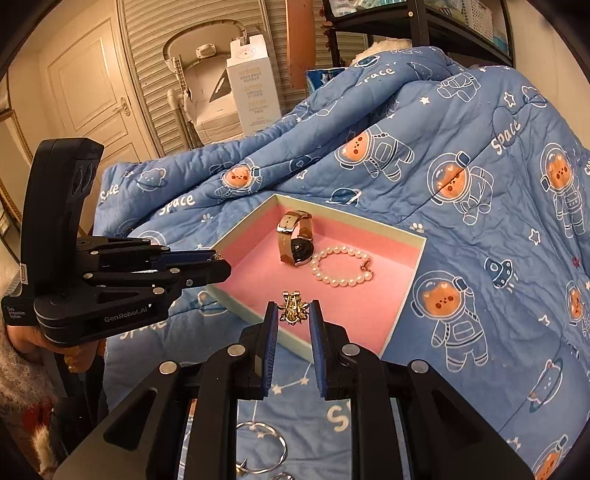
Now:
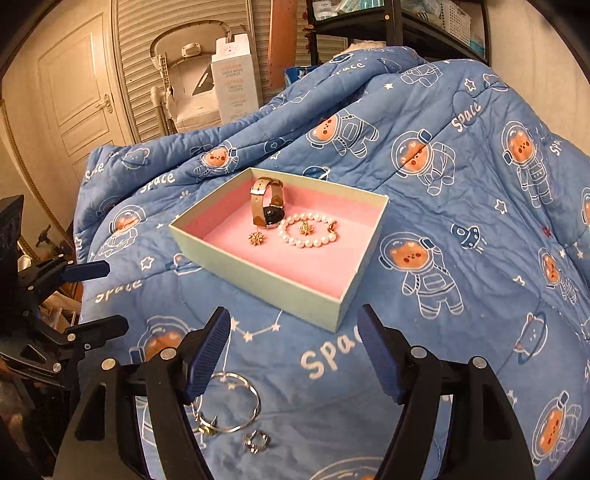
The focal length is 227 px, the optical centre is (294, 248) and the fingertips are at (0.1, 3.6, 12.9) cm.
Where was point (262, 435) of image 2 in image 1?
[287, 476]
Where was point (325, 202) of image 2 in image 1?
[358, 235]
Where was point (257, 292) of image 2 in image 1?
[286, 345]
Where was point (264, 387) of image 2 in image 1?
[291, 436]
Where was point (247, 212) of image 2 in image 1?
[274, 243]
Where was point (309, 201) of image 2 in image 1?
[341, 233]
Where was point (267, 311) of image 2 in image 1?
[295, 362]
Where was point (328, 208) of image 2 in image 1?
[361, 242]
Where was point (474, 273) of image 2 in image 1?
[502, 316]
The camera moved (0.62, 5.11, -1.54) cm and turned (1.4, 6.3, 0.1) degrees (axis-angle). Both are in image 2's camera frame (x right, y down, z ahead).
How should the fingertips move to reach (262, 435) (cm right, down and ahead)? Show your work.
Same point in image 1: (287, 476)
Lens distortion: too large to triangulate
Estimated depth ≈ 11.9 cm
Right of the camera ≈ -2.3 cm
Down from the camera ≈ 13.2 cm
Offset = (right, down, depth) - fingertips = (-2.3, 13.2, 11.9) - (0.1, 3.6, 12.9) = (-2.4, 9.6, -1.0) cm
Is that point where the fingertips would close? no
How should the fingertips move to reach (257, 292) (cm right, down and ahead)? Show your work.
Same point in image 1: (286, 345)
Lens distortion: too large to triangulate
Estimated depth ≈ 19.7 cm
Right of the camera = (x - centre x) * depth / focal length = (257 - 294) * 19.7 / 227 = -3.2 cm
Down from the camera = (y - centre y) * depth / focal length = (292 - 248) * 19.7 / 227 = 3.8 cm
Offset = (right, down, depth) - fingertips = (-3.2, 3.8, 19.7) - (0.1, 3.6, 12.9) = (-3.3, 0.2, 6.8) cm
Is that point where the fingertips would close? no
